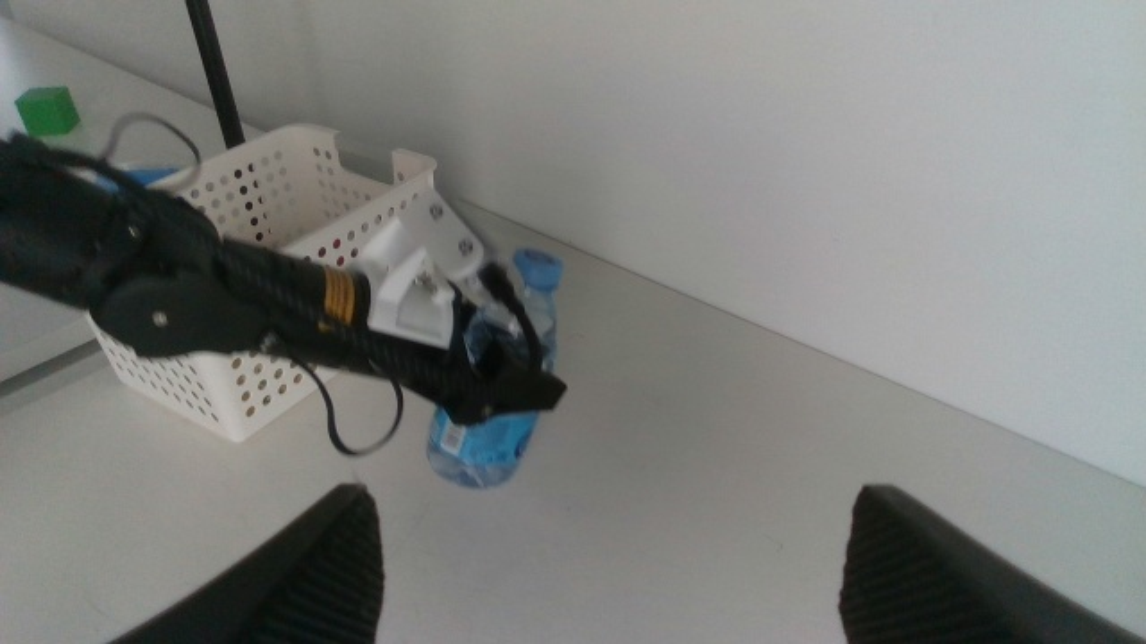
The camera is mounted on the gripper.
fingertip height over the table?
33.6 centimetres
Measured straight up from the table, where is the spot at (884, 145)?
21.5 centimetres
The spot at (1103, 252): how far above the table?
17.8 centimetres
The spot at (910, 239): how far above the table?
14.9 centimetres
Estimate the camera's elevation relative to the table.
42.8 centimetres
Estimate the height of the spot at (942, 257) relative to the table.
14.2 centimetres
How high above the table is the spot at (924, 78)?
26.6 centimetres
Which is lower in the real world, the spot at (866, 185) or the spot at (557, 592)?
The spot at (557, 592)
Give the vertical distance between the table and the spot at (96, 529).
0.0 centimetres
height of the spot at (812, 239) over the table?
12.6 centimetres
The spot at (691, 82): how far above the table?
23.1 centimetres
